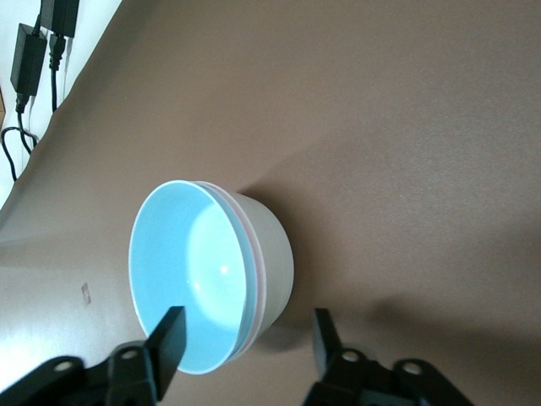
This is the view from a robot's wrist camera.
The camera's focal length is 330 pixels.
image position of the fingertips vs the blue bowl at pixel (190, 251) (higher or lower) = lower
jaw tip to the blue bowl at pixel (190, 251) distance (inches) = 4.3
